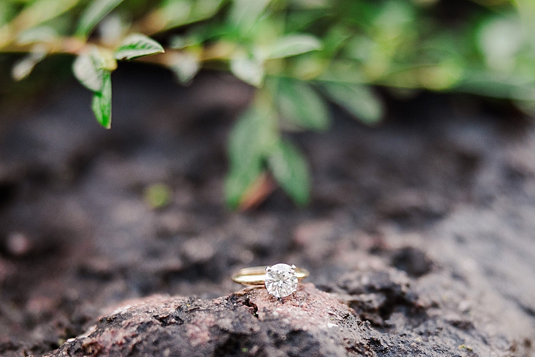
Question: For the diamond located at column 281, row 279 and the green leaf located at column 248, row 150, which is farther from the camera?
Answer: the green leaf

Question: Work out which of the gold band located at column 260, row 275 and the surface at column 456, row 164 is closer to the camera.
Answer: the gold band located at column 260, row 275

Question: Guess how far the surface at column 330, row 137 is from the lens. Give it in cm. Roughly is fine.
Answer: 20 cm

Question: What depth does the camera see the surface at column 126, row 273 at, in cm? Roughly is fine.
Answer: 14 cm

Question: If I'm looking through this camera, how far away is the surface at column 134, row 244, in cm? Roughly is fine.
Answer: 15 cm

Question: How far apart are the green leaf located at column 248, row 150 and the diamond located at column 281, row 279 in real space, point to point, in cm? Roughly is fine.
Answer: 6 cm

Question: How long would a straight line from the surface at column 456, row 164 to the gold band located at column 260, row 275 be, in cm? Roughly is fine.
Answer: 10 cm

